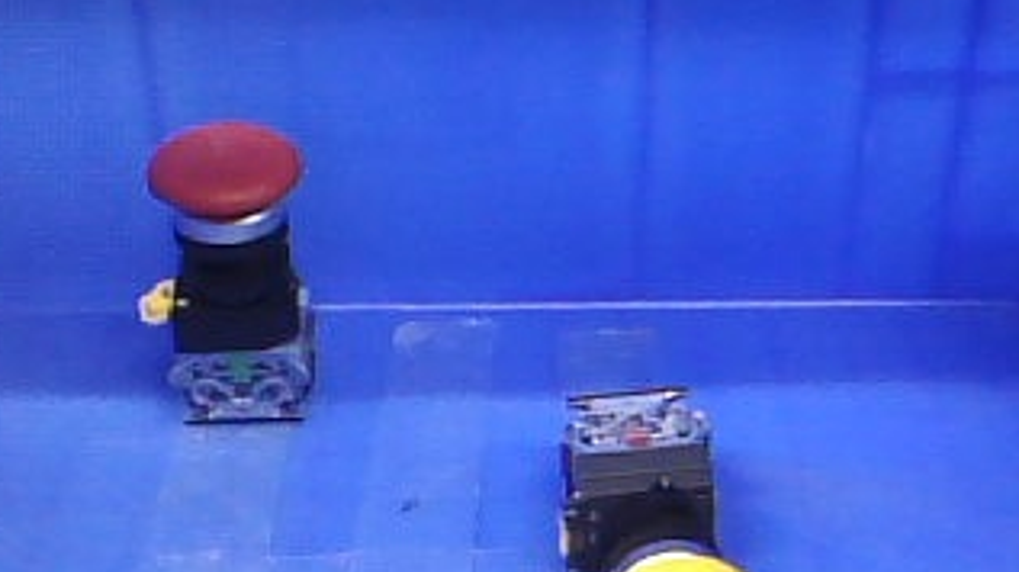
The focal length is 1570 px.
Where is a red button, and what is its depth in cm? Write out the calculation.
Position in the image: (229, 168)
Edge pixels: (149, 171), (300, 171)
Size in pixels = 300 − 149 = 151 px
True size ≈ 3.5 cm
Distance = focal length × true size / size in pixels = 1570 × 3.5 / 151 = 36.4 cm
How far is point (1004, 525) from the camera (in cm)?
37.8
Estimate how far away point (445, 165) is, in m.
0.42
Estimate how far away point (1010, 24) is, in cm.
41.1
